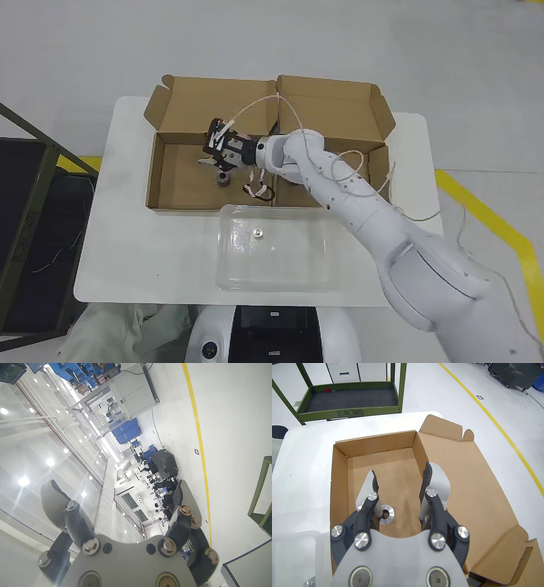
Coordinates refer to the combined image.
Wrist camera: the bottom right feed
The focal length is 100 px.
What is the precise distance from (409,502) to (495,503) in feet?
0.807

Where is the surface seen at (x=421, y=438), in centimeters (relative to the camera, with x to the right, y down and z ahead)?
(4.1, -8.4, 26.3)

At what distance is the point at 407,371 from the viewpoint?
1825 millimetres

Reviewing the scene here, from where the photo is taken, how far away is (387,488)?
0.270 metres

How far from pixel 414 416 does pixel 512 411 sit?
246.0cm

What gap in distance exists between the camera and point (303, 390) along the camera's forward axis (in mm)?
1419

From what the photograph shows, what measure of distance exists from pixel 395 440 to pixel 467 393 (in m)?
2.208

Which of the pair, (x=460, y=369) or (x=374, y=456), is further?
(x=460, y=369)

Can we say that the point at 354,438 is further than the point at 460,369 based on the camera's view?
No

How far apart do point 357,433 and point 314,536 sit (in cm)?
30.8

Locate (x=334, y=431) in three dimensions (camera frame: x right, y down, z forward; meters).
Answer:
(-0.247, -0.141, 0.348)

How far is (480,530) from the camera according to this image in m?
0.204

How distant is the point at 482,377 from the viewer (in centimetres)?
216.8

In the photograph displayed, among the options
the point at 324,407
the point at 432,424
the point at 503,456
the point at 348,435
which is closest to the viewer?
the point at 432,424

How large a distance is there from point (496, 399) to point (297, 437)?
2.824 metres

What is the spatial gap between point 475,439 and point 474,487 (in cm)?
121.1

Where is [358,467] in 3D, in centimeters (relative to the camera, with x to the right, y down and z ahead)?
(-13.4, -1.2, 29.1)

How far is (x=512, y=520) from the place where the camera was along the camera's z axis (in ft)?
0.894

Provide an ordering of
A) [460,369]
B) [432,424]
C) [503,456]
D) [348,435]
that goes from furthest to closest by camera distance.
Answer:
[460,369], [503,456], [348,435], [432,424]

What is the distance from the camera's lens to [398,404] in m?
0.632

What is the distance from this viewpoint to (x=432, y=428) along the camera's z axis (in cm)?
29.0

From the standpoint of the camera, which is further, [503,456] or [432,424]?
[503,456]

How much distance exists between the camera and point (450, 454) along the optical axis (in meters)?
0.287
